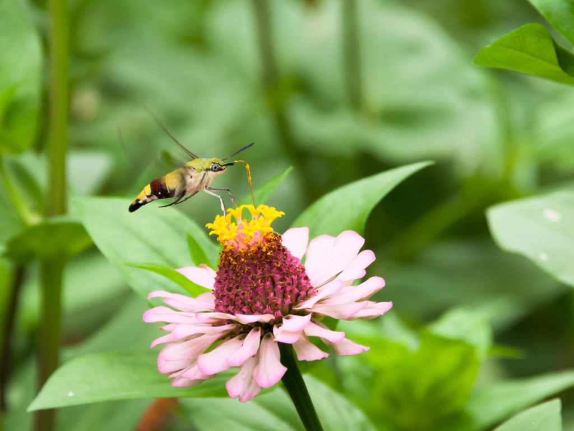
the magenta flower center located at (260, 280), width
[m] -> Probably around 0.026 m.
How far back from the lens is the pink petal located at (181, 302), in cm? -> Roughly 24.1 cm.
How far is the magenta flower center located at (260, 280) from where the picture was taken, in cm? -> 24.5 cm, roughly.
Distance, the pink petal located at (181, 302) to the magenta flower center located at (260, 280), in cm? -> That's roughly 2.3 cm.
